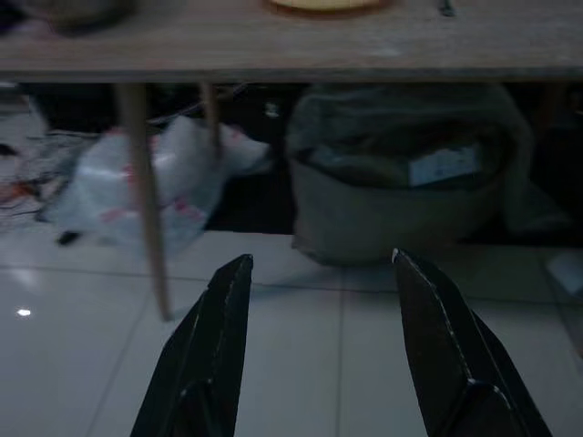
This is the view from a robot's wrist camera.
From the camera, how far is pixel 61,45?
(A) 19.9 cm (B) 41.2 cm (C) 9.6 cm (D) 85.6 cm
(B)
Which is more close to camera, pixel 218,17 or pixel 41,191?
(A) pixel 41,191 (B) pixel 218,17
(B)
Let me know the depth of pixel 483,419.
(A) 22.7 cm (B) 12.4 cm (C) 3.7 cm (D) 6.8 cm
(D)
